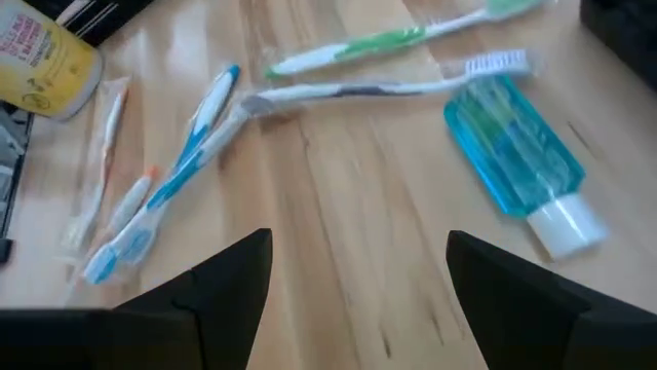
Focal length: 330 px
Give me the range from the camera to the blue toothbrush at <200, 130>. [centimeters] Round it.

28

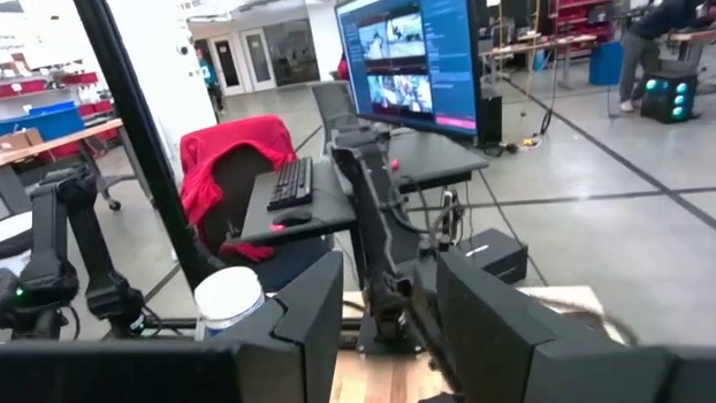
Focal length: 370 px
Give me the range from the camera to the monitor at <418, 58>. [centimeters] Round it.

103

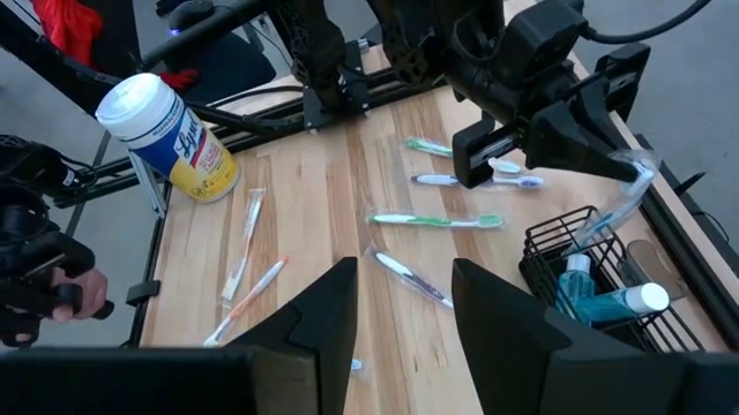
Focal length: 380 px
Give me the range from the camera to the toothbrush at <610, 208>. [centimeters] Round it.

30

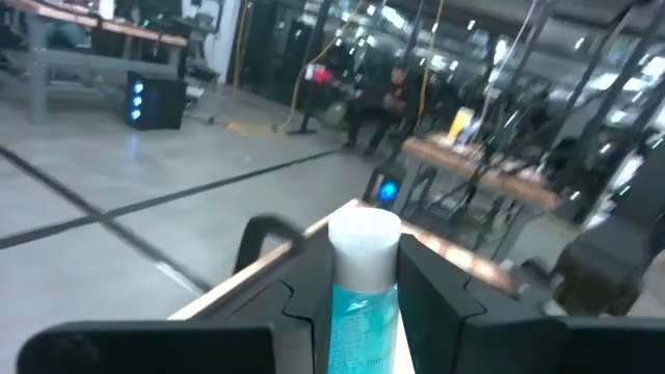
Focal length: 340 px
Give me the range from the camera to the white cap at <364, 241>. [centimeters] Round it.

9

